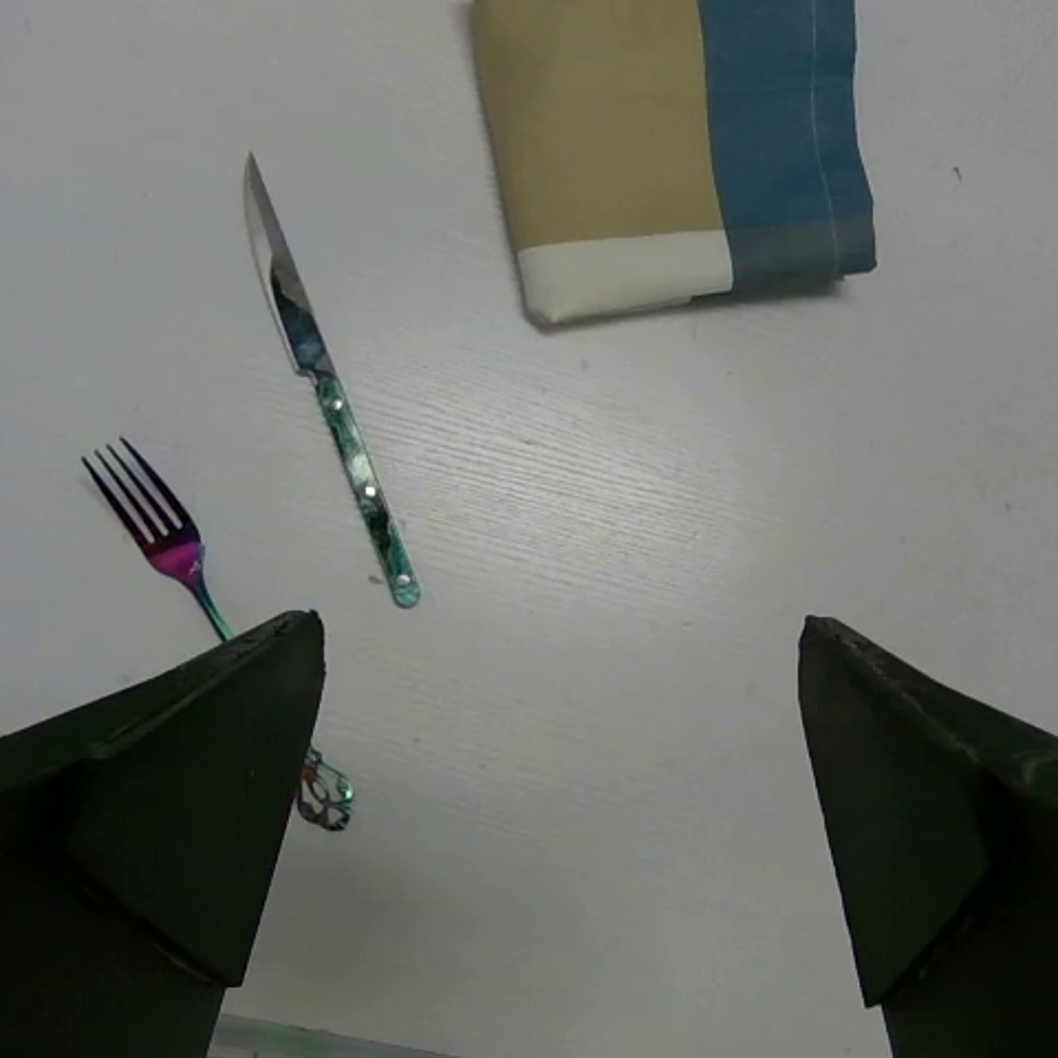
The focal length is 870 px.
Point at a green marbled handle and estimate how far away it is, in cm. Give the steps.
Location: (336, 408)
Edge pixels: (323, 374), (412, 606)
Span in the image = sqrt((412 - 323)**2 + (606 - 374)**2) = 248 px
True span ~ 12.2 cm
Depth = focal length * true span / span in the image = 870 * 12.2 / 248 = 42.8 cm
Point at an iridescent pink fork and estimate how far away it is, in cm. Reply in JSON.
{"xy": [150, 512], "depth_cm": 40.3}
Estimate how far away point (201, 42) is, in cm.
43.0
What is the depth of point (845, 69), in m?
0.447
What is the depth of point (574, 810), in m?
0.431
